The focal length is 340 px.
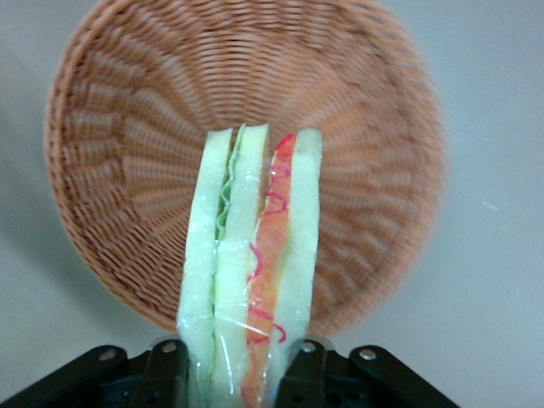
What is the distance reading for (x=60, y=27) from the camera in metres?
0.286

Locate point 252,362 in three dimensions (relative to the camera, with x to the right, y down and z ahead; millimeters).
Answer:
(-6, 52, 111)

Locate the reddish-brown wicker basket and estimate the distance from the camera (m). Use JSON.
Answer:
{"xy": [105, 170], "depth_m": 0.293}

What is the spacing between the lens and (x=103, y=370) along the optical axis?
10.3 cm

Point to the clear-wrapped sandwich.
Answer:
(250, 258)

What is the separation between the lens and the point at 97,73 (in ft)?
0.832

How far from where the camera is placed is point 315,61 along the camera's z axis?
0.260m

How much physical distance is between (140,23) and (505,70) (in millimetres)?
271

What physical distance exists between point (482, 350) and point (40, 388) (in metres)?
0.365

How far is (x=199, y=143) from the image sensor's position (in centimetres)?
28.6

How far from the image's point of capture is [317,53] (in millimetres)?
257

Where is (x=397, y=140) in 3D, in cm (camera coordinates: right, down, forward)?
(9.2, -4.7, 25.0)

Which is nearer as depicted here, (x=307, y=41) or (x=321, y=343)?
(x=321, y=343)

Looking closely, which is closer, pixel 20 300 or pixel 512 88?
pixel 512 88

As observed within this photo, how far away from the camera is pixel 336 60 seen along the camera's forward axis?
0.828 ft

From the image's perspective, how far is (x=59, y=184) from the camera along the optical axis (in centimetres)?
26.4

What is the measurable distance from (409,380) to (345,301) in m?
0.181

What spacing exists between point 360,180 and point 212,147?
161mm

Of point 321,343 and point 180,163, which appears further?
point 180,163
